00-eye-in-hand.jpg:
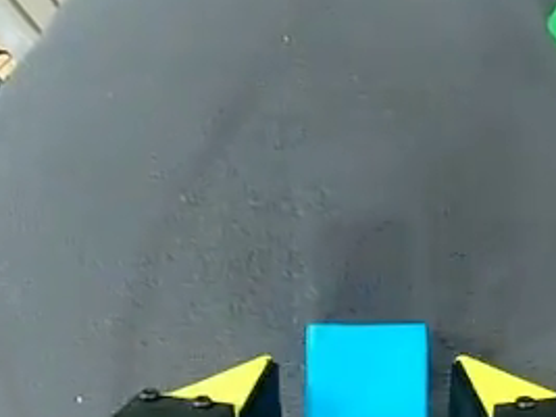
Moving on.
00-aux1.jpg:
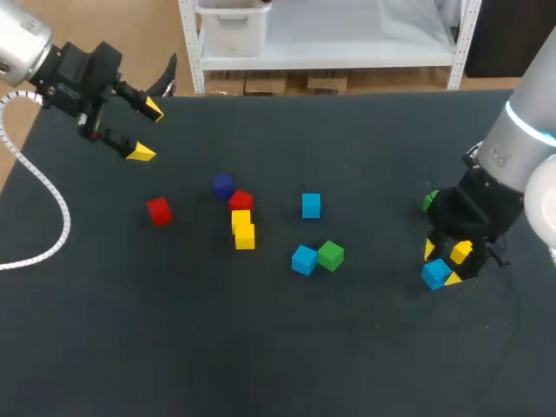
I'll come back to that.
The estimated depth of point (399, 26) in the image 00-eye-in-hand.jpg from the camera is 6 inches.
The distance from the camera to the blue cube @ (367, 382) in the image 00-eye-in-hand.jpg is 4 inches.
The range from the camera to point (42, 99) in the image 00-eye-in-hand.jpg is 7 inches.
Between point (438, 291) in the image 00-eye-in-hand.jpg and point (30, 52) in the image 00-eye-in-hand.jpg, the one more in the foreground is point (438, 291) in the image 00-eye-in-hand.jpg.
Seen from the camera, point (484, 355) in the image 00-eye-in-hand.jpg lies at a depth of 5 inches.
